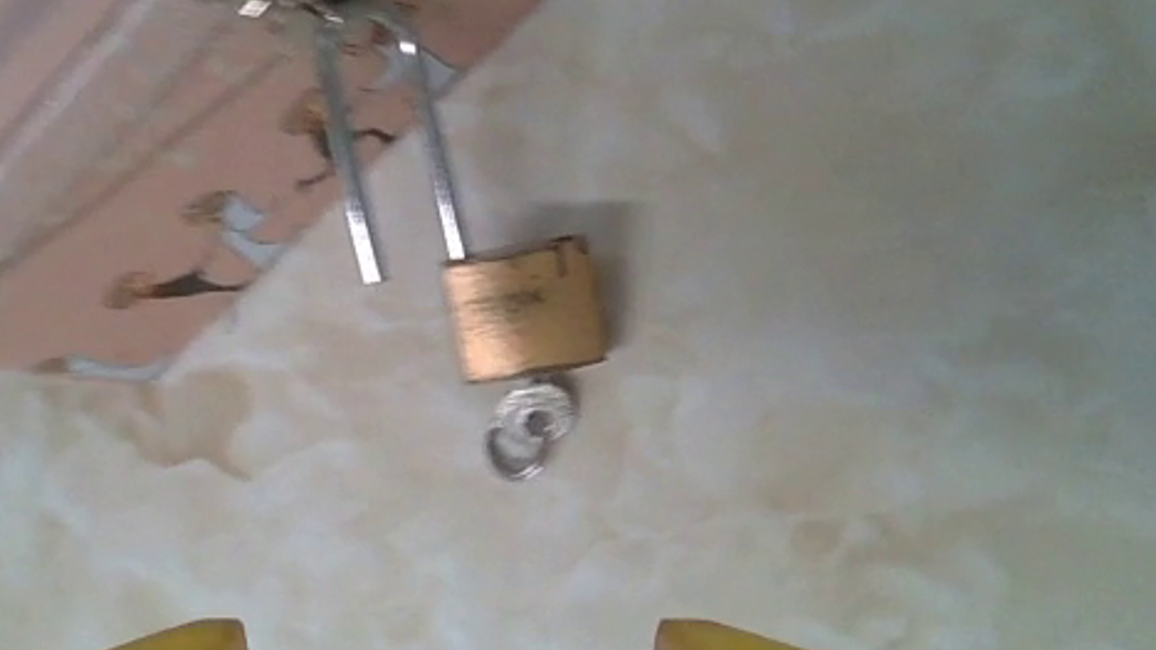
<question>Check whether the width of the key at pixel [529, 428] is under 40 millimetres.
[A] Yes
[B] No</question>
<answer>A</answer>
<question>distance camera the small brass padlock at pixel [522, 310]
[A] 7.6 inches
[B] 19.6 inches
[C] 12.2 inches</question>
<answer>A</answer>
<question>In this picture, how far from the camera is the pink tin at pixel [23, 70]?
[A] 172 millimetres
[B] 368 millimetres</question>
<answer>A</answer>
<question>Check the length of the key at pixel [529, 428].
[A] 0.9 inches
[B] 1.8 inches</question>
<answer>A</answer>
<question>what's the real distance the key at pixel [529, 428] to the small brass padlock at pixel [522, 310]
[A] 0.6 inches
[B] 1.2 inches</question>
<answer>B</answer>
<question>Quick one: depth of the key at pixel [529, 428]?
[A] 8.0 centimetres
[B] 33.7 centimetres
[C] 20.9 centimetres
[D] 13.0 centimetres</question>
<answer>C</answer>
